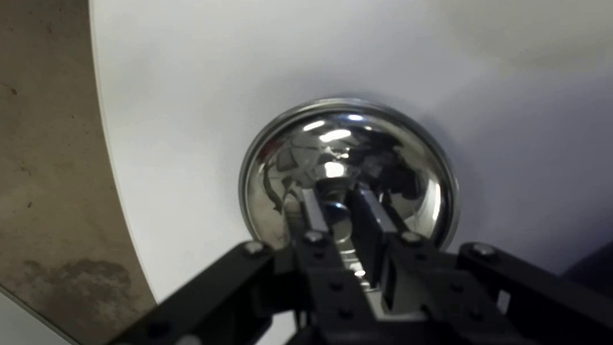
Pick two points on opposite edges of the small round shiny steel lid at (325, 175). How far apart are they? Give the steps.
Actual span ≈ 9.6 cm
Edges: (247, 153), (457, 213)
Apparent span = sqrt((457 - 247)^2 + (213 - 153)^2) = 218 px
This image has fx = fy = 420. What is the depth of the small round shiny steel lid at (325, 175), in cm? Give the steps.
Distance = focal length * actual span / apparent span = 420 * 9.6 / 218 = 18.5 cm
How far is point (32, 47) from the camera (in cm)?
101.6
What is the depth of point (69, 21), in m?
0.978
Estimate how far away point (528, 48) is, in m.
0.177
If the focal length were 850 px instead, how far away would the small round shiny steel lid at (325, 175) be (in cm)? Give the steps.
Distance = focal length * actual span / apparent span = 850 * 9.6 / 218 = 37.4 cm
